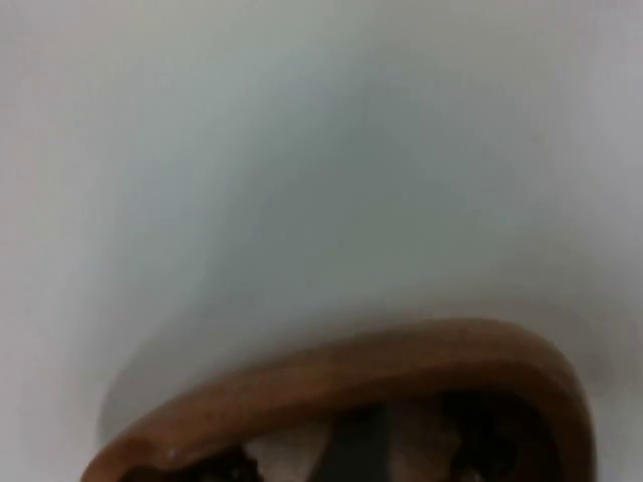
The range from the camera to the point at (137, 88) is 0.125 m.
The distance separating the point at (336, 195) and the point at (206, 173) is roughly 0.028 m.
From the viewpoint of this photo, the point at (128, 329) is 0.132 m away.
A string stretched from the point at (494, 207) to the point at (128, 329) would measure 0.084 m.
The camera depth at the point at (150, 238) is 0.130 m.
